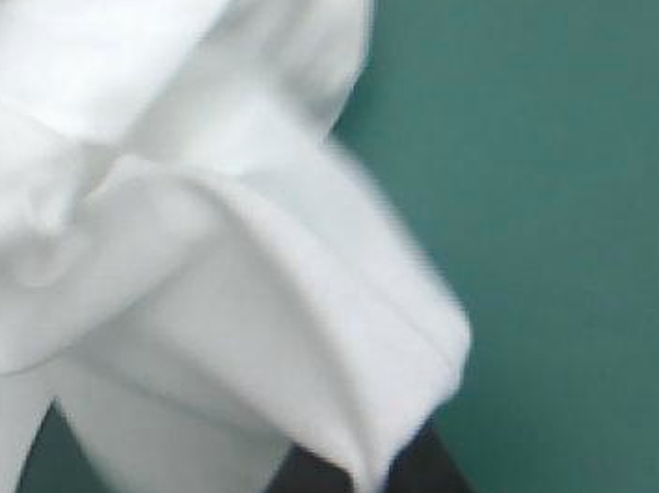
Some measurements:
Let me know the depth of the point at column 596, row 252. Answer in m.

0.246 metres

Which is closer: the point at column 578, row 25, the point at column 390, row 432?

the point at column 390, row 432

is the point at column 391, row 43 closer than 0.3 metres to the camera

yes

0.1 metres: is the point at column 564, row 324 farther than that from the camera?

yes

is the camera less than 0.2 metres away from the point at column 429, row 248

no

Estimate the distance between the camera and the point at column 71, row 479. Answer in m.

0.260 metres

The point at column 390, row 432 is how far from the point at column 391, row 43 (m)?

0.161 metres

